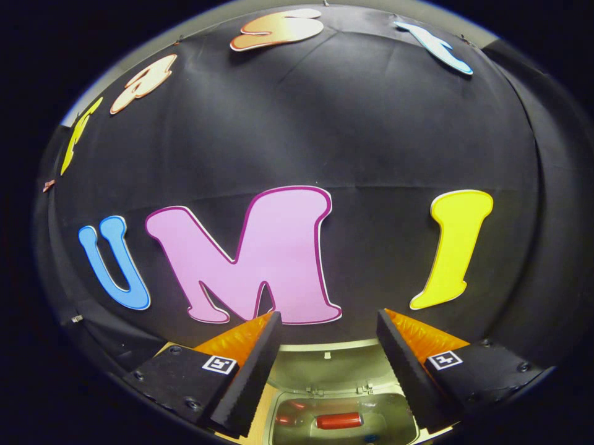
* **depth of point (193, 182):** 11.2 inches
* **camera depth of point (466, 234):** 10.7 inches
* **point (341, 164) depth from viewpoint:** 10.5 inches
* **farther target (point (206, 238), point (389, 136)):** point (206, 238)
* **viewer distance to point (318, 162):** 10.6 inches
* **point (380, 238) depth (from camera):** 11.5 inches
